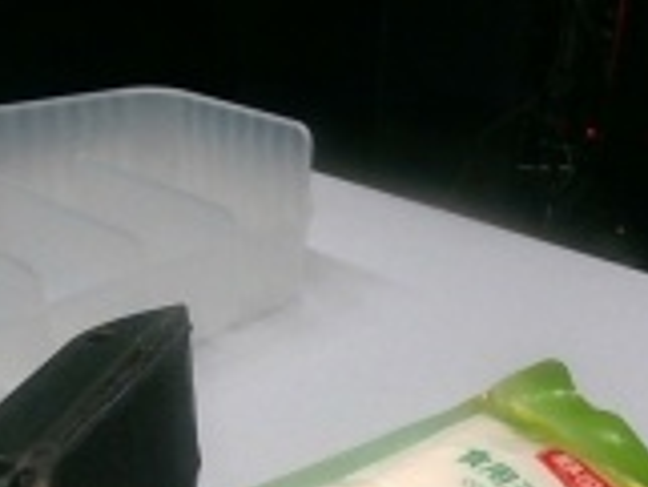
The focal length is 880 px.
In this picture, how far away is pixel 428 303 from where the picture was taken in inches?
19.40

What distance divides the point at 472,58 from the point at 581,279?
3.948ft

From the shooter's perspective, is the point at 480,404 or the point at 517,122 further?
the point at 517,122

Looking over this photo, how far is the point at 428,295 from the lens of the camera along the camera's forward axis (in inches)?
19.84

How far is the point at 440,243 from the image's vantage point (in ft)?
1.905

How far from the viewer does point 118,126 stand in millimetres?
533

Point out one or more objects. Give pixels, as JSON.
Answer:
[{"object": "bin", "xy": [6, 235]}]

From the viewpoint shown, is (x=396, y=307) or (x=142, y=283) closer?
(x=142, y=283)

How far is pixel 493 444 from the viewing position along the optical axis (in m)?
0.311

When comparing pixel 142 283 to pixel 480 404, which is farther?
pixel 142 283

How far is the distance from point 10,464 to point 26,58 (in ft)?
4.643

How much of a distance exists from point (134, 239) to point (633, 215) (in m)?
2.074

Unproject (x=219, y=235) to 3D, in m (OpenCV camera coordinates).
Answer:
(-0.048, -0.003, 0.434)

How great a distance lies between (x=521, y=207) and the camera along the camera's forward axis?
1.954 metres

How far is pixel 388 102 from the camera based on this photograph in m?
1.616

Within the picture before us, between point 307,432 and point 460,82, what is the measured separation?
1389 mm

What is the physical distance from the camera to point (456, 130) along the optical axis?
171.1cm

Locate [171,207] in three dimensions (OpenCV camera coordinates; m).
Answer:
(-0.075, -0.017, 0.460)
